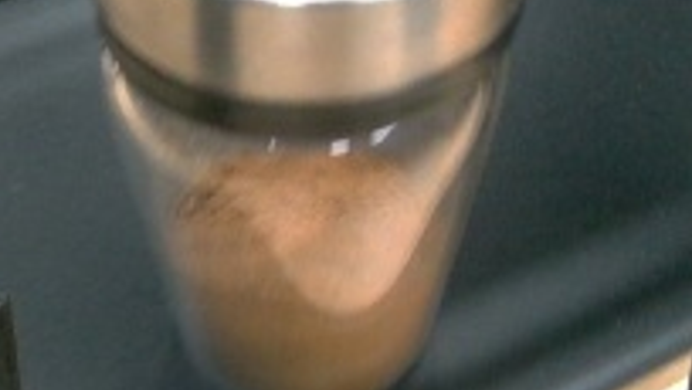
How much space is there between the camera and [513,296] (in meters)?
0.179

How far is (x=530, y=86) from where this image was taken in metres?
0.220

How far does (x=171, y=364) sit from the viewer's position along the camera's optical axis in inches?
6.60

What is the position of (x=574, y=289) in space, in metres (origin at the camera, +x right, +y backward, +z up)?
(0.054, -0.180, -0.023)

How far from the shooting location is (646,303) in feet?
0.583

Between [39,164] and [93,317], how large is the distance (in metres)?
0.054

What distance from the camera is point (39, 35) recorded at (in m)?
0.234

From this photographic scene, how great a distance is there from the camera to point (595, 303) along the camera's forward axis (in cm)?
17.8

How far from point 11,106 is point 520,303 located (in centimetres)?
15.5

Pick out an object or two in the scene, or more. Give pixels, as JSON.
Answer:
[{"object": "steel-capped jar", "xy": [303, 140]}]

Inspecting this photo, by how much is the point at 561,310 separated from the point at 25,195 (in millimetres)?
143

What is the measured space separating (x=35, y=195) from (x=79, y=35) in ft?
0.207

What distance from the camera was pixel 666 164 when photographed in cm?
20.4

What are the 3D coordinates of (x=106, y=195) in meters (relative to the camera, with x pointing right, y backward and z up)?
(-0.066, -0.197, 0.000)

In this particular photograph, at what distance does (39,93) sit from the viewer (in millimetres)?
220
